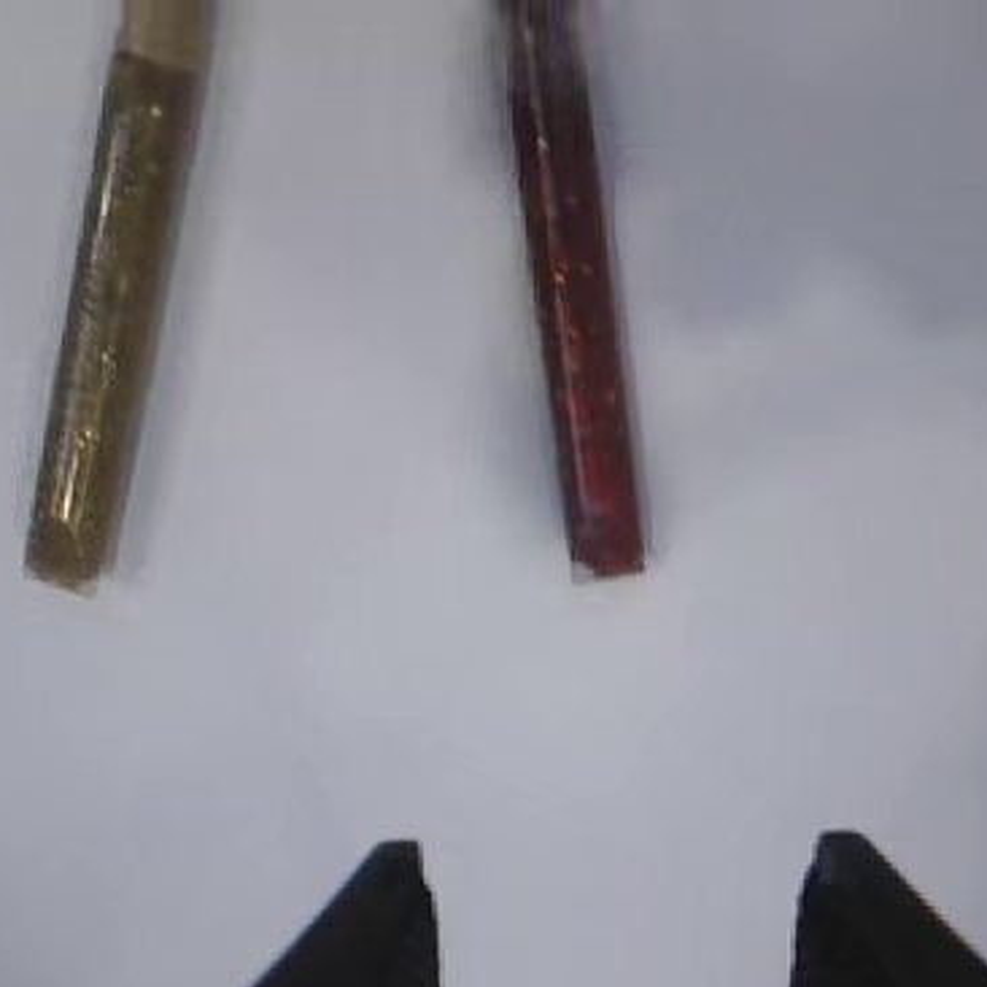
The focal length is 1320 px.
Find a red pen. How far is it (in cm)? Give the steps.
Location: (570, 300)
Edge pixels: (535, 292), (615, 281)
Apparent size = sqrt((615 - 535)^2 + (292 - 281)^2) = 81 px
Actual size: about 1.4 cm
Distance = focal length * actual size / apparent size = 1320 * 1.4 / 81 = 22.8 cm
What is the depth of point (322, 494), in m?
0.255
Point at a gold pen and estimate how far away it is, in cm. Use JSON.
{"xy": [120, 300], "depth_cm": 23.8}
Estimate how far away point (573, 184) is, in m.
0.226
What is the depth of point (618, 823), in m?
0.268
